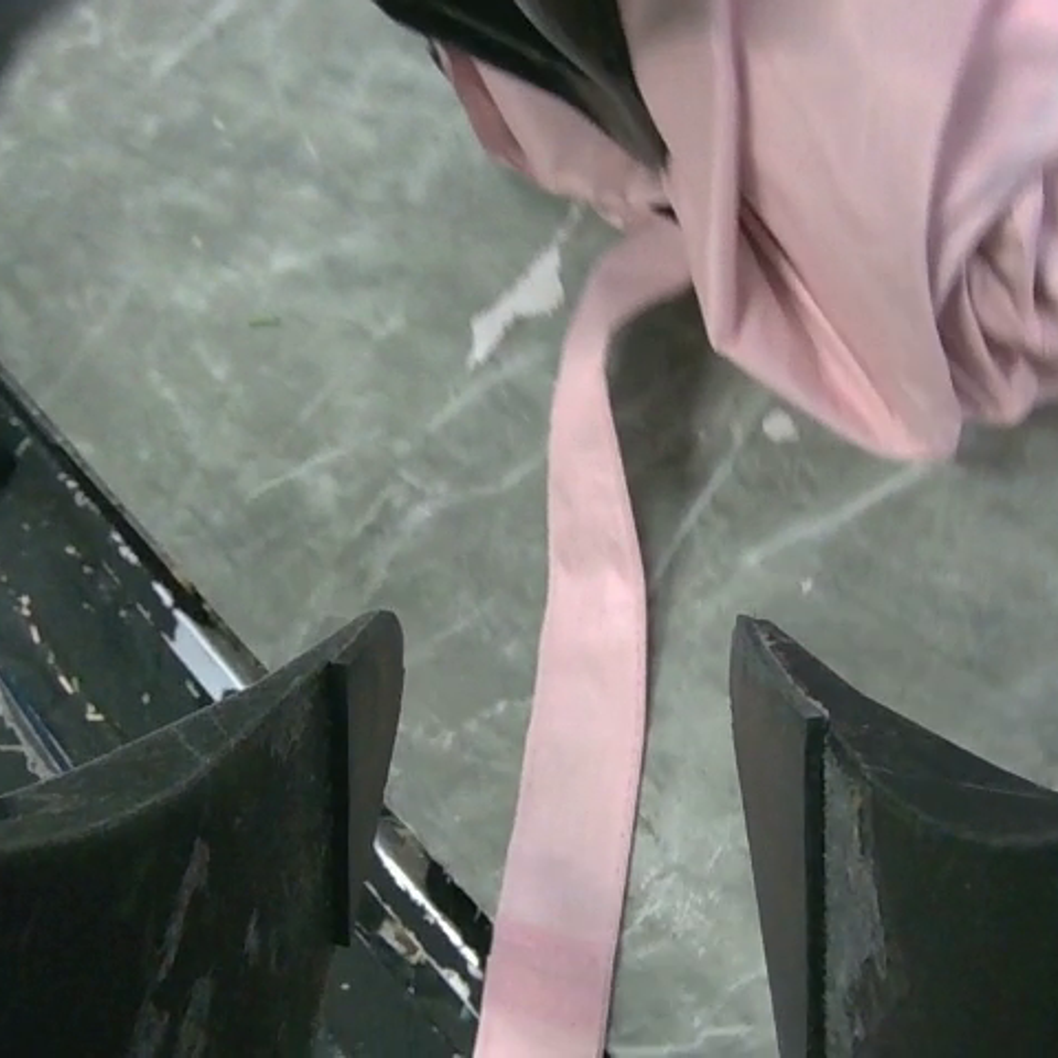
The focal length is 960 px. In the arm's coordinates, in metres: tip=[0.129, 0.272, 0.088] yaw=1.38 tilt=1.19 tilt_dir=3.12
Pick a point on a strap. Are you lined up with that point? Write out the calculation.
Strap: pixel (598, 596)
Where the gripper would land, going straight down: (710, 693)
Gap right in the image ≈ -0.025 m
Gap up in the image ≈ 0.024 m
Image right, in the arm's axes = (cos(yaw), sin(yaw)) = (cos(1.38), sin(1.38)) = (0.190, 0.982)
Image up, in the arm's axes = (-sin(yaw), cos(yaw)) = (-0.982, 0.190)
Move = gap right · image right + gap up · image up = -0.025 · (0.190, 0.982) + 0.024 · (-0.982, 0.190) = (-0.028, -0.020) m
Goal = tip + move = (0.129, 0.272) + (-0.028, -0.020) = (0.101, 0.252) m
Distance to move = √((-0.028)² + (-0.020)²) = 0.034 m
Lined up (within 0.02 m)? 0.034 ≥ 0.02, so no
